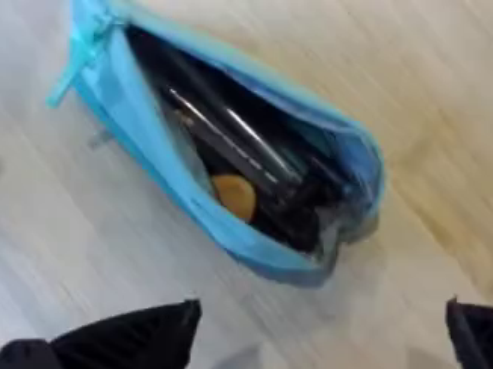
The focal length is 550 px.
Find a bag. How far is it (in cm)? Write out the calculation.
Position in the image: (105, 74)
Edge pixels: (71, 49), (360, 230)
Size in the image = √((360 - 71)² + (230 - 49)²) = 341 px
Actual size ≈ 19.4 cm
Depth = focal length · actual size / size in the image = 550 · 19.4 / 341 = 31.3 cm
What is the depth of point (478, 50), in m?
0.417
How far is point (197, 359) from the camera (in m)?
0.364
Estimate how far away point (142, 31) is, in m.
0.309
